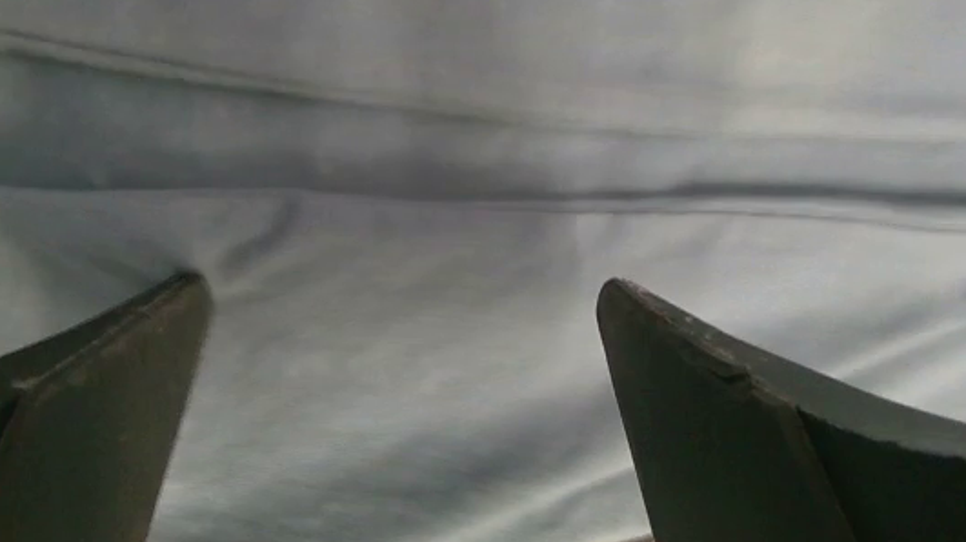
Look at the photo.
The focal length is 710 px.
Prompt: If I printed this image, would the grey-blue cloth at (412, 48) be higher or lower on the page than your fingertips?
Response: higher

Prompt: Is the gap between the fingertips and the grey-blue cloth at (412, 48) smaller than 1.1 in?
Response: no

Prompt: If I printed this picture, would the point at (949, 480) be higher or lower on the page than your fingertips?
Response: lower

